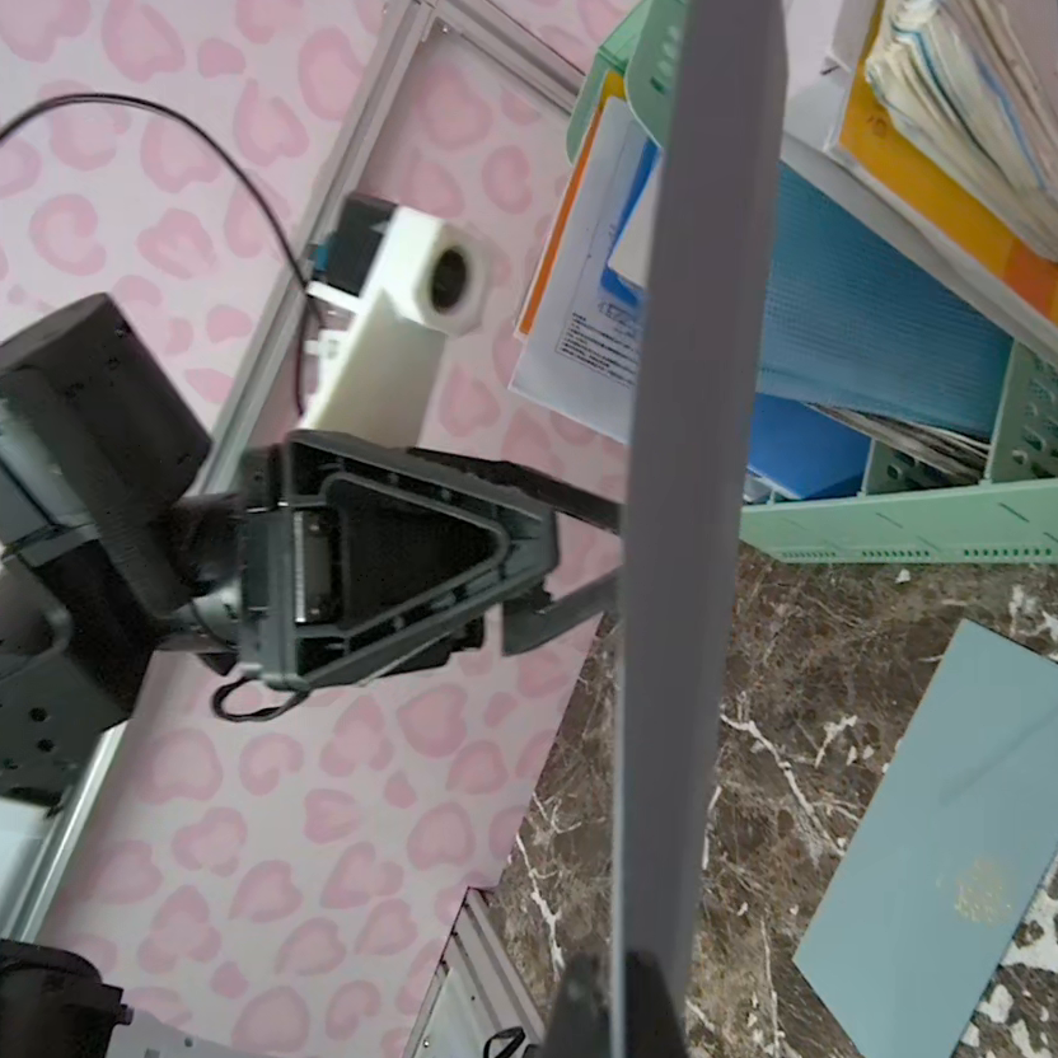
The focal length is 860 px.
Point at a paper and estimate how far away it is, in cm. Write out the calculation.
Pixel: (1007, 739)
Edges: (855, 1044), (1047, 660)
Span in the image = √((1047 - 855)² + (1044 - 660)²) = 429 px
True span ≈ 22.1 cm
Distance from the camera = focal length × true span / span in the image = 860 × 22.1 / 429 = 44.3 cm
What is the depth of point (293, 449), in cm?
23.7
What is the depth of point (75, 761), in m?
0.31
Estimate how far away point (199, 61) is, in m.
0.71
